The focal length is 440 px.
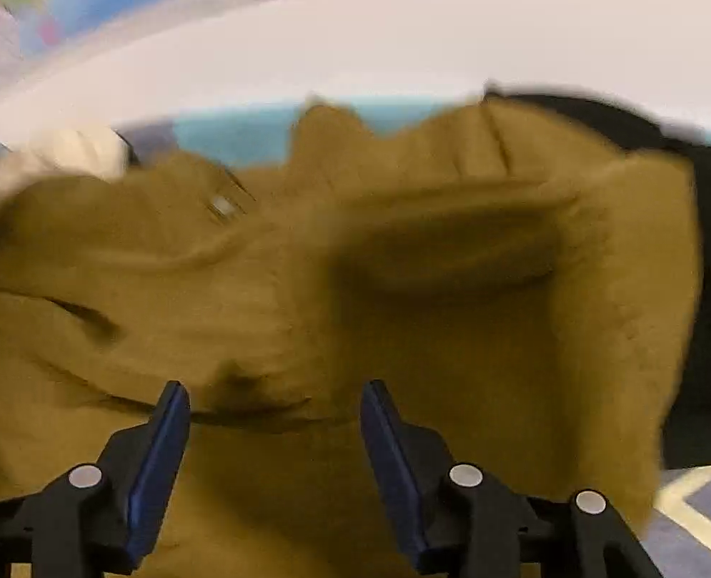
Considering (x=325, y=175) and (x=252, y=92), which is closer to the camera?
(x=325, y=175)

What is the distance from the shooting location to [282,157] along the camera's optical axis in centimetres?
34.7

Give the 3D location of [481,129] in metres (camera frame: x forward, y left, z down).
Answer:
(0.200, -0.064, -0.076)

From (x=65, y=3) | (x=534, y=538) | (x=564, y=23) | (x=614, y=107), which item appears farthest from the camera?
(x=65, y=3)

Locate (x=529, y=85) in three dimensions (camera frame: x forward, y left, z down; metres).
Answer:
(0.262, -0.125, -0.135)

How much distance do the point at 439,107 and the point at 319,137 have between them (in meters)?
0.090

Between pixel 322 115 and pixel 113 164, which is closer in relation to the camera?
pixel 322 115

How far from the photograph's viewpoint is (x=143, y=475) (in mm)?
72

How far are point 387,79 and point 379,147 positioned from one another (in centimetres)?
7.4

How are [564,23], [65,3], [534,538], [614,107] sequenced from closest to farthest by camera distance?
[534,538] → [614,107] → [564,23] → [65,3]

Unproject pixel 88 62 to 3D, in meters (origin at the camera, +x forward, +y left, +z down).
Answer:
(0.333, 0.251, -0.228)

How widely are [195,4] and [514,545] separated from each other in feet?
1.204

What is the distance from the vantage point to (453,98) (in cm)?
28.7

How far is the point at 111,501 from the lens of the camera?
0.064 metres

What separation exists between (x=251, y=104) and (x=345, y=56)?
9.6cm

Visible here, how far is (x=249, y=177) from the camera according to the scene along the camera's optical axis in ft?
1.047

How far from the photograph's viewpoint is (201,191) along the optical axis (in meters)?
0.293

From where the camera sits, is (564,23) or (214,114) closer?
(564,23)

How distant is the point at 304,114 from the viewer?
30.4cm

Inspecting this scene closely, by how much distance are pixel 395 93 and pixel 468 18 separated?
3.16 inches

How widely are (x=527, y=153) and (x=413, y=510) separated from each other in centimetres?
16.5

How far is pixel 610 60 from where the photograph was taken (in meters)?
0.226

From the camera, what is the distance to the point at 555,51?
23.7 cm
